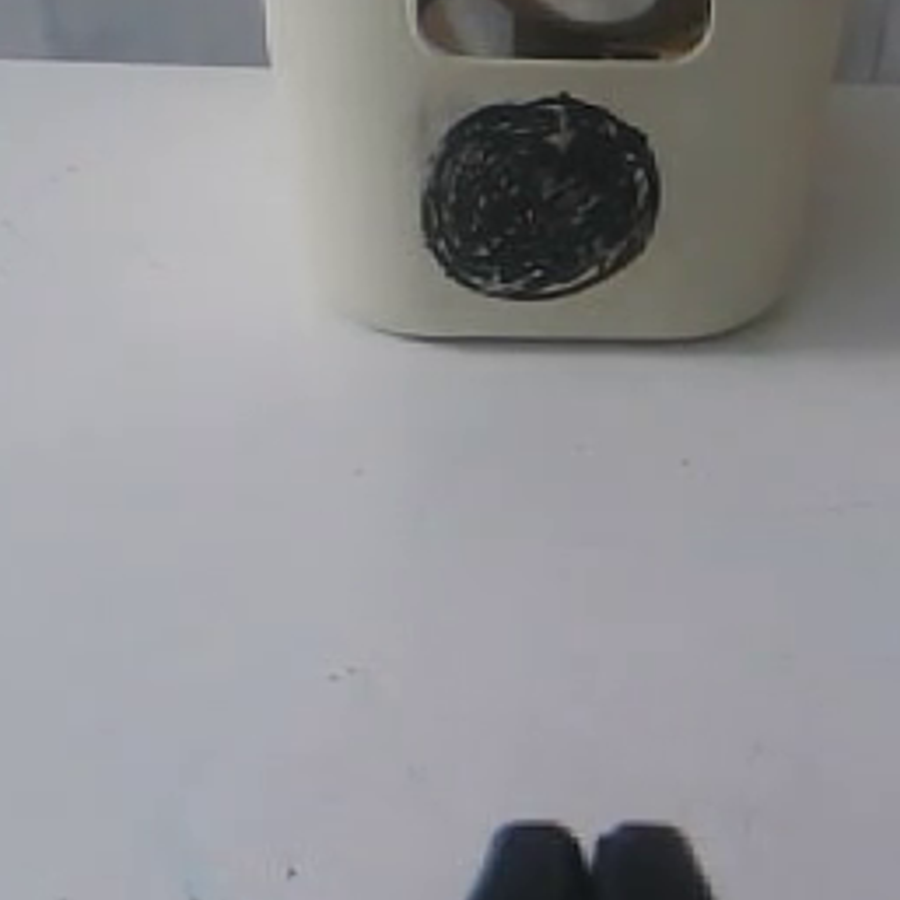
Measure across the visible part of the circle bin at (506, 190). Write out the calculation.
Real size ≈ 15.7 cm
Edges: (271, 33), (842, 33)
Size in the image = 842 - 271 = 571 px
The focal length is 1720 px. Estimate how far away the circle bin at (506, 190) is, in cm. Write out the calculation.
Distance from the camera = focal length * real size / size in the image = 1720 * 15.7 / 571 = 47.3 cm
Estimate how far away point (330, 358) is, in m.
0.51
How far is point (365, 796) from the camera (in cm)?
36.0
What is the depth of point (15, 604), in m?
0.41
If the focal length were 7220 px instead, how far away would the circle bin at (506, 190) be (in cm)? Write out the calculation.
Distance from the camera = focal length * real size / size in the image = 7220 * 15.7 / 571 = 198.5 cm
